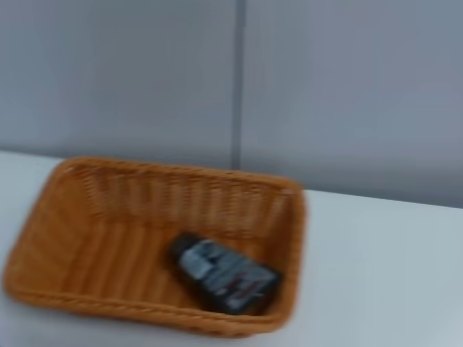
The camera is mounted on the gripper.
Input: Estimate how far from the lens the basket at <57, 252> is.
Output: Around 0.675 metres
